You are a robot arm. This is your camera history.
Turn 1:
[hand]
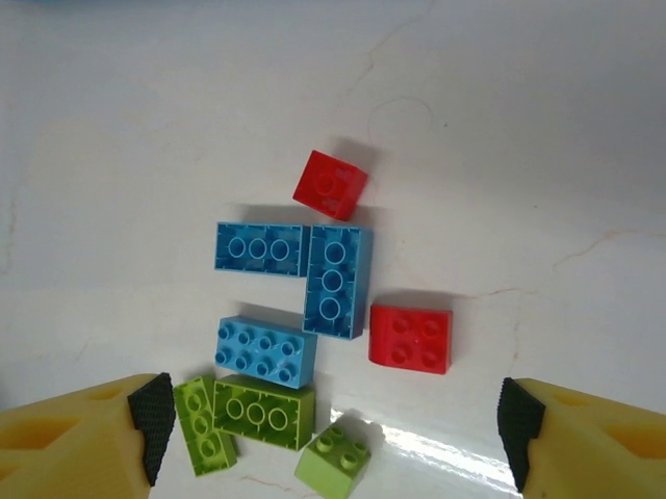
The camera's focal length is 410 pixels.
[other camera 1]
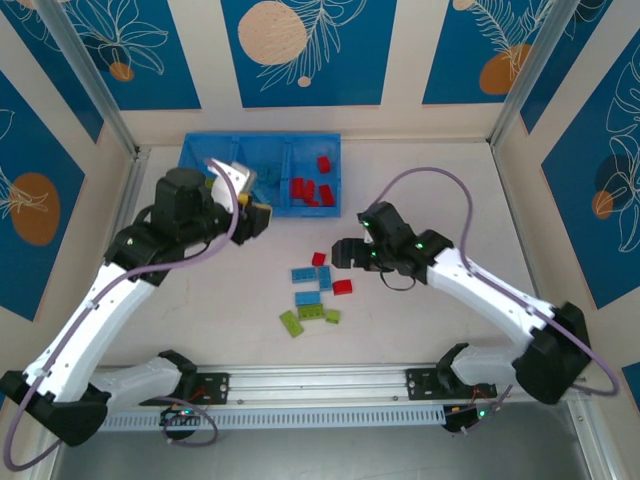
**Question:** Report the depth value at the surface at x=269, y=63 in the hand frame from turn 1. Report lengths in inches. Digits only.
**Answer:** 11.2

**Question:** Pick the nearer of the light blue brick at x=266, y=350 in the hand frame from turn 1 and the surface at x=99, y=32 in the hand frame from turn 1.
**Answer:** light blue brick at x=266, y=350 in the hand frame from turn 1

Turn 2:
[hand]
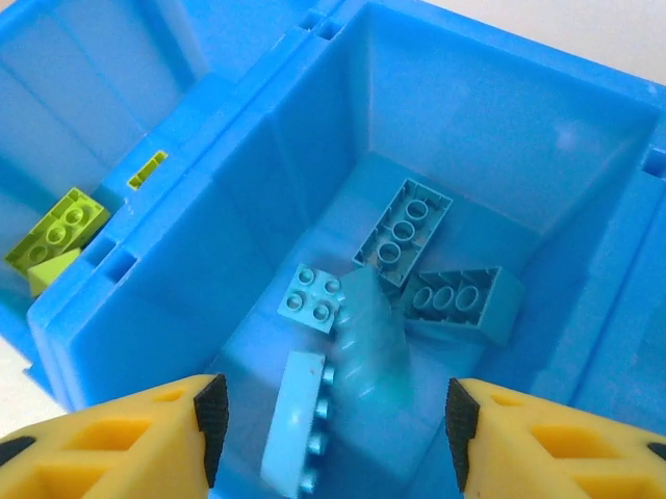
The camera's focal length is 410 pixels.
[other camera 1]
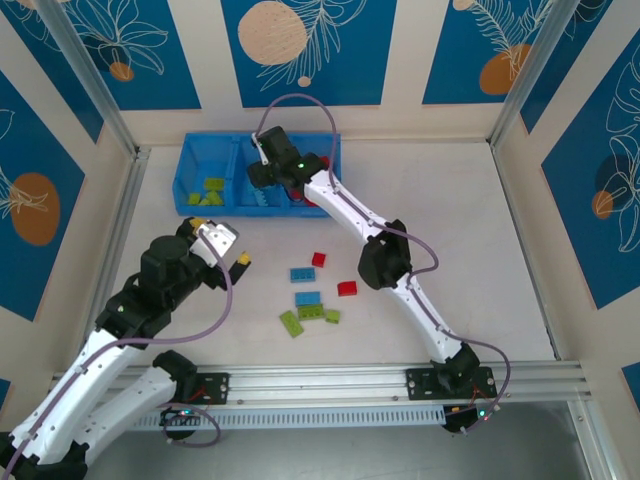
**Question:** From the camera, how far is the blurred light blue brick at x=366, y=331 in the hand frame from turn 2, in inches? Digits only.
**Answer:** 8.5

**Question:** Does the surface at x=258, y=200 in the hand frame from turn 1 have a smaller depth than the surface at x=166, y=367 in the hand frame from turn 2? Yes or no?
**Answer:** No

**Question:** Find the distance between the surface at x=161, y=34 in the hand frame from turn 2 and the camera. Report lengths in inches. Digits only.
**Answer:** 10.9

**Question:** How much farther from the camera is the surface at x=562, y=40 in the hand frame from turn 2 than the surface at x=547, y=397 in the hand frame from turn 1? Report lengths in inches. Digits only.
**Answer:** 7.2

